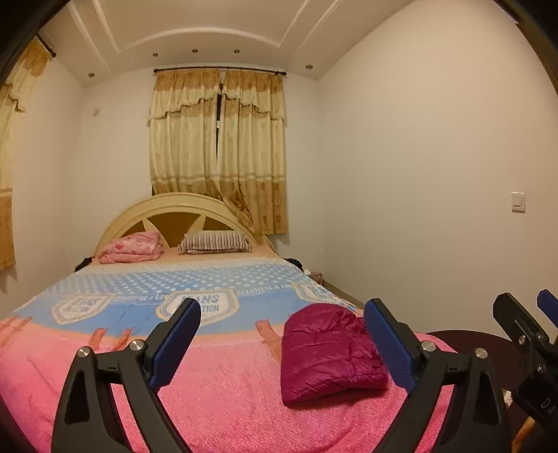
Relative to the camera, is the spot at (406,196) farther off than the spot at (119,210)? Answer: Nope.
What's the distance between the spot at (386,400) and the spot at (113,255)? Report lengths in metres. Reply in plain English. Answer: approx 1.8 m
What depth would a depth sensor at the camera report for the spot at (161,136)? Report lengths in metres. Reply in plain English. Answer: Roughly 1.8 m from the viewpoint.
Which has the larger depth value, the spot at (386,400) or the spot at (136,182)? Reply in plain English. Answer: It's the spot at (136,182).
What's the z-distance of the spot at (113,255) from the camera? Report lengths in metres. Reply in plain English. Answer: Close to 1.3 m.
What's the depth to the spot at (372,215)? Report lengths in metres. Reply in plain English. Answer: The depth is 1.6 m.
